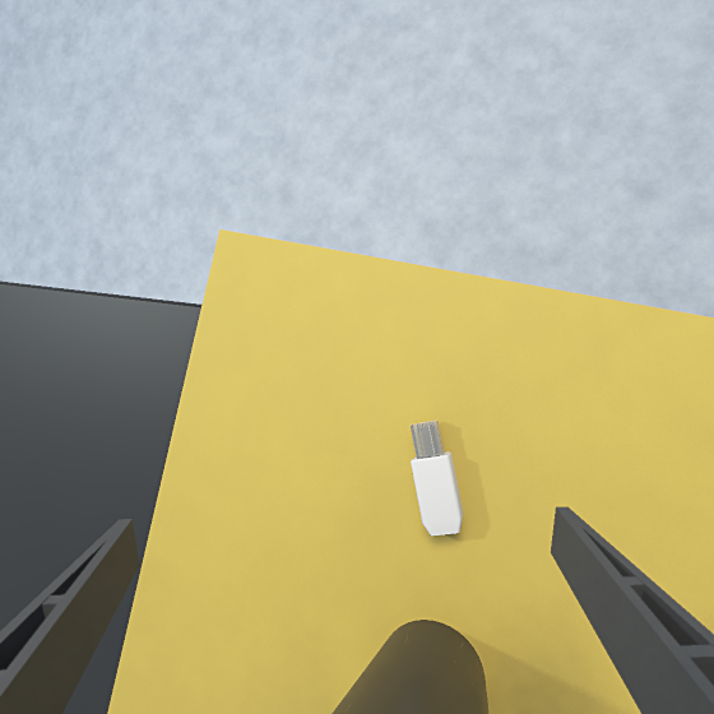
Along the viewing direction, how far away is the plug at pixel (435,481)? I need it in inches. -> 8.4 inches
Tell me which of the surface at (121,213) and the surface at (131,621) sits nearer to the lens. -> the surface at (131,621)
Do you think the surface at (145,143) or the surface at (483,13) is closer to the camera? -> the surface at (483,13)
distance from camera to the surface at (277,548)? I need it in inches. -> 9.7 inches
What distance is the surface at (332,84) from the camera at? I need it in inches. -> 50.3 inches
